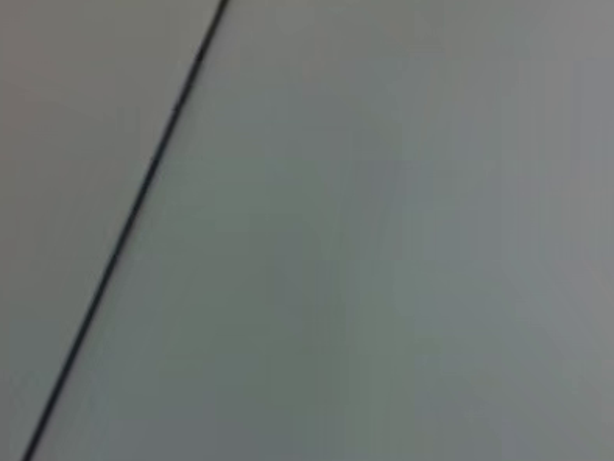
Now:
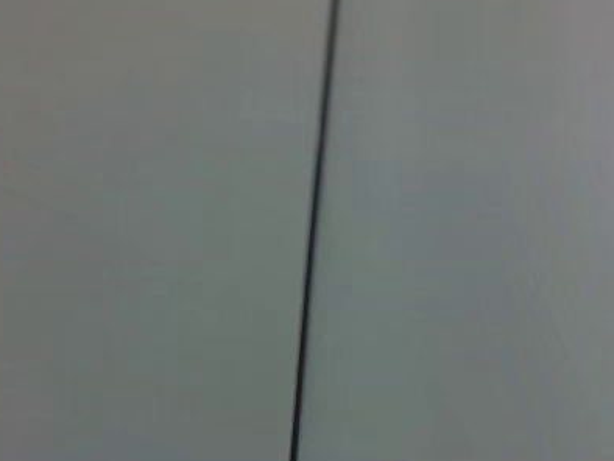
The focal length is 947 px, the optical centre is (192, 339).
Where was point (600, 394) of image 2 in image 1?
[406, 249]
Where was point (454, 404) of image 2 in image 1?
[271, 233]
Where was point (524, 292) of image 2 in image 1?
[361, 140]
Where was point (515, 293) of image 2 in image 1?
[352, 140]
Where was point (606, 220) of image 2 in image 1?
[453, 88]
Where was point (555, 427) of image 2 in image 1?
[358, 271]
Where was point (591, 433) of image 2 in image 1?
[388, 283]
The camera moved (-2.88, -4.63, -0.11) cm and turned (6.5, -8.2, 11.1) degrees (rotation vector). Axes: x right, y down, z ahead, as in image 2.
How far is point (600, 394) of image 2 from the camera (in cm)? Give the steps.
Match in image 1: (406, 249)
Lens distortion: small
Without the rotation = (406, 249) rotated by (-6.5, 8.2, -11.1) degrees = (539, 300)
Parallax in y = 300 - 394 = -94 px
Pixels from centre = 300 - 339 = -39 px
Depth = (focal length × move down - pixels from centre × move ahead) / parallax = (947 × (-4.63) - (-39) × (-0.11)) / (-94) = (-4384.61 - 4.29) / (-94) = -4388.9 / (-94) = 46.7 cm
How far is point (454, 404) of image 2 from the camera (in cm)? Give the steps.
Match in image 1: (271, 233)
Lens distortion: small
Without the rotation = (271, 233) rotated by (-6.5, 8.2, -11.1) degrees = (396, 313)
Parallax in y = 313 - 404 = -91 px
Pixels from centre = 313 - 339 = -26 px
Depth = (focal length × move down - pixels from centre × move ahead) / parallax = (947 × (-4.63) - (-26) × (-0.11)) / (-91) = (-4384.61 - 2.86) / (-91) = -4387.47 / (-91) = 48.2 cm
